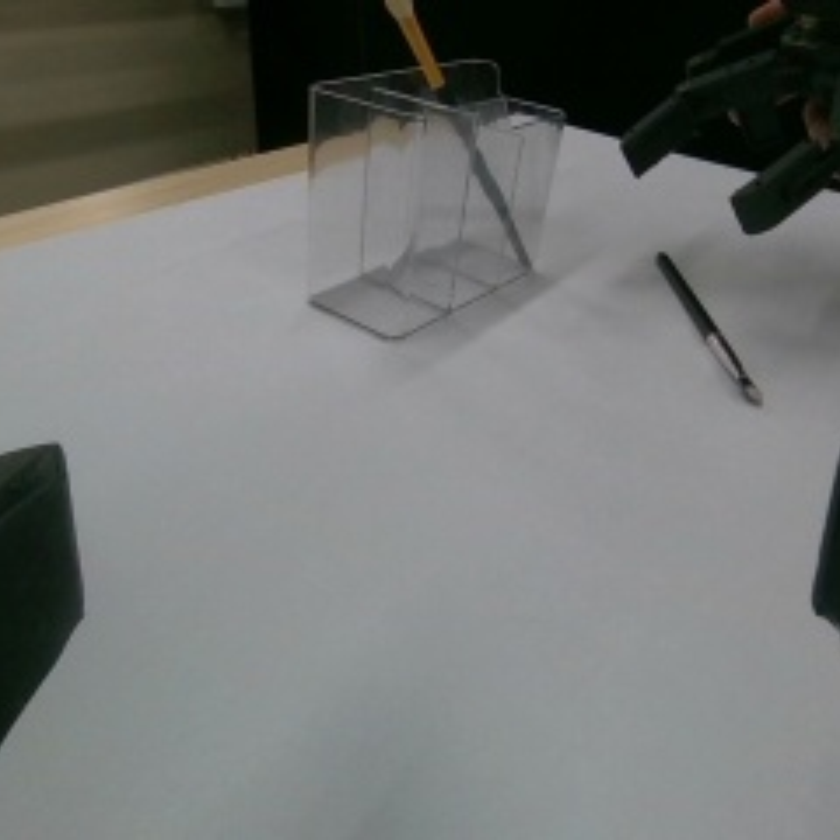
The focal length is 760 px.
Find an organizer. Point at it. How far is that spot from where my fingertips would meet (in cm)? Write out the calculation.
Where the fingertips would meet: at (436, 470), depth ≈ 11.4 cm
Organizer: at (435, 194), depth ≈ 31.8 cm
Forward = object depth − fingertip depth = 31.8 − 11.4 = 20.4 cm
Right of the fingertips ≈ 1.7 cm
Down from the fingertips ≈ -10.2 cm
Straight-line distance = √(forward² + right² + down²) = √(20.4² + 1.7² + (-10.2)²) = 22.9 cm
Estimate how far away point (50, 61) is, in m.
1.48
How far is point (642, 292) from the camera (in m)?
0.41
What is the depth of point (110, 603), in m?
0.21
